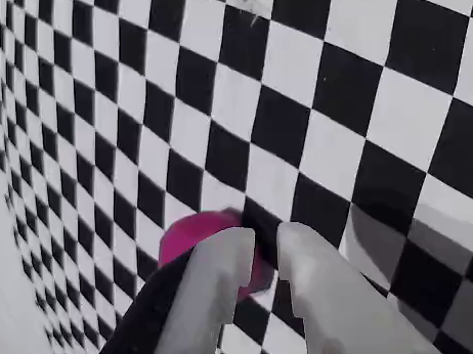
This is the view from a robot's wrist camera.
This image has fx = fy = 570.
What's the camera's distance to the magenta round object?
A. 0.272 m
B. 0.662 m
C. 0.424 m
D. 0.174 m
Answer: D
